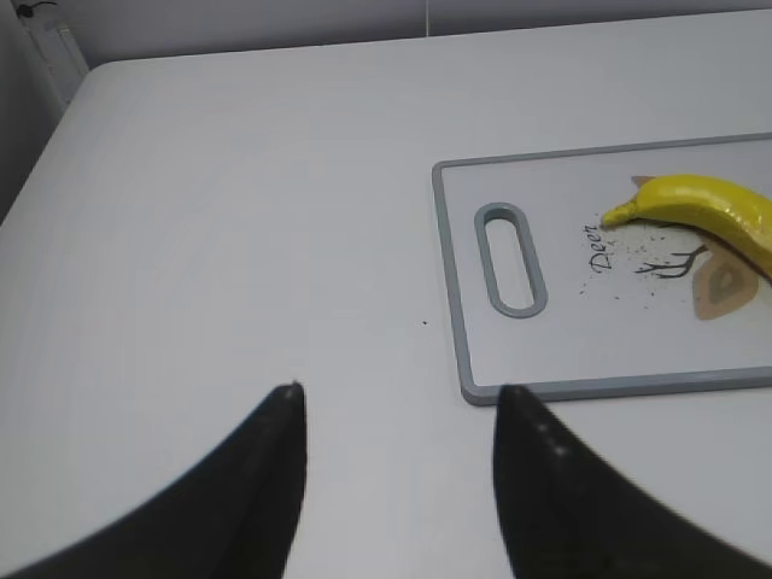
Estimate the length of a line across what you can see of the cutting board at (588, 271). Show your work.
Real size ≈ 20.5 cm
Opposite edges: (446, 282), (743, 261)
Apparent size = sqrt((743 - 446)^2 + (282 - 261)^2) = 298 px
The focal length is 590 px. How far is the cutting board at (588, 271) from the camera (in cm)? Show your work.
Depth = focal length * real size / apparent size = 590 * 20.5 / 298 = 40.6 cm
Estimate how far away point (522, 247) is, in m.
0.442
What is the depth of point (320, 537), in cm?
32.7
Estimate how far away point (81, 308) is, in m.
0.449
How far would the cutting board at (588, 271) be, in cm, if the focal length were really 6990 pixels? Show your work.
Depth = focal length * real size / apparent size = 6990 * 20.5 / 298 = 480.9 cm
